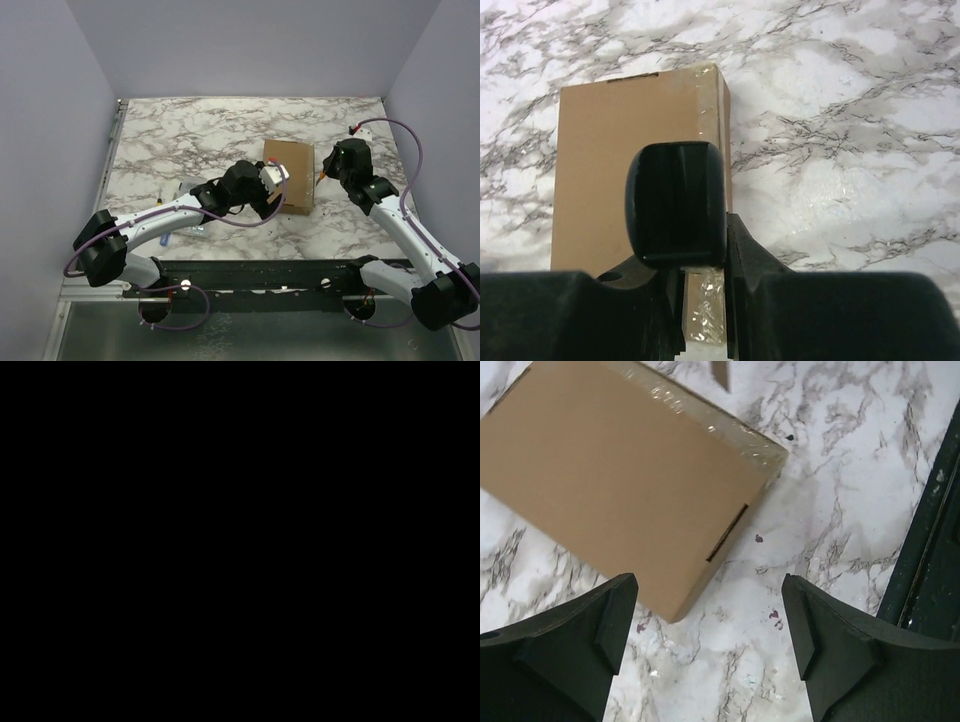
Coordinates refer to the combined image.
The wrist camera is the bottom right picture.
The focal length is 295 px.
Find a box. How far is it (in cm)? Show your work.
Location: (614, 474)
Edge pixels: (564, 545), (677, 382)
Apparent size = √((677 − 564)² + (545 − 382)²) = 198 px
Real size ≈ 18.3 cm
Distance from the camera = focal length × real size ÷ apparent size = 295 × 18.3 ÷ 198 = 27.3 cm
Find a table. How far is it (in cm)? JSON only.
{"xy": [840, 527], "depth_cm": 31.3}
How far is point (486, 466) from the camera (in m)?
0.27
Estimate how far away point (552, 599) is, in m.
0.30
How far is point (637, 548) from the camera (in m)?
0.25
